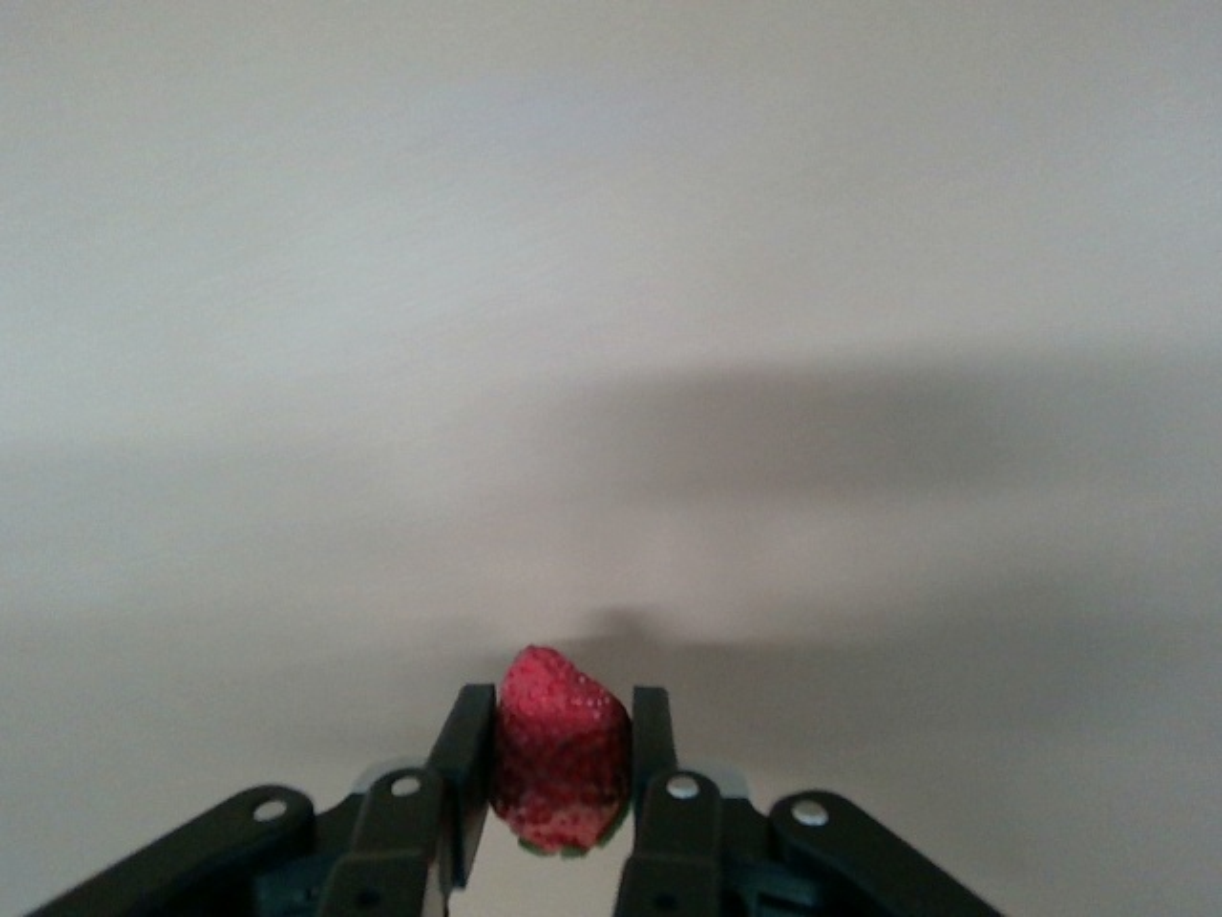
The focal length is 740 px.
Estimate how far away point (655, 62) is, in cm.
16.0
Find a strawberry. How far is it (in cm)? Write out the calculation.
Location: (562, 772)
Edge pixels: (557, 850), (567, 659)
Size in the image = √((567 - 557)² + (850 - 659)²) = 191 px
Actual size ≈ 3.3 cm
Depth = focal length · actual size / size in the image = 740 · 3.3 / 191 = 12.8 cm
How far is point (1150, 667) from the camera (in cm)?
17.2
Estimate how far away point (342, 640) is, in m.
0.19
